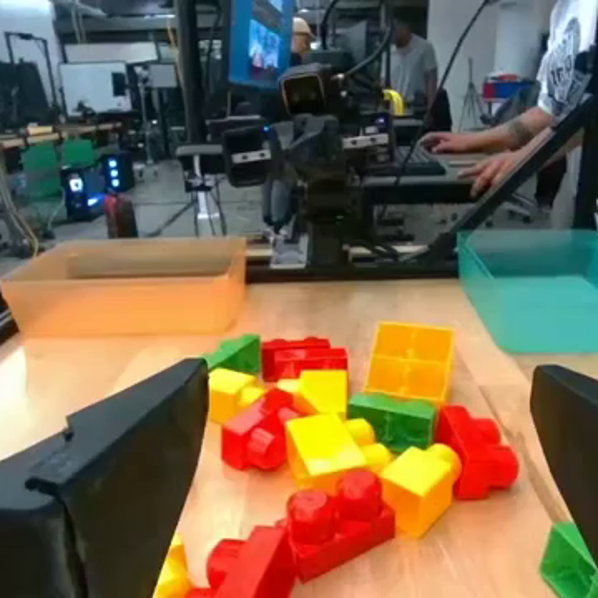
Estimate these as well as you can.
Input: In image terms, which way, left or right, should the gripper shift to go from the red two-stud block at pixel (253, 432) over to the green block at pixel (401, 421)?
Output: right
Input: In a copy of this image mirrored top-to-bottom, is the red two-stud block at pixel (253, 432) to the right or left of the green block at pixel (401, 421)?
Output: left
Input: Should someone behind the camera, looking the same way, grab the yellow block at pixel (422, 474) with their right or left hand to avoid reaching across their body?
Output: right
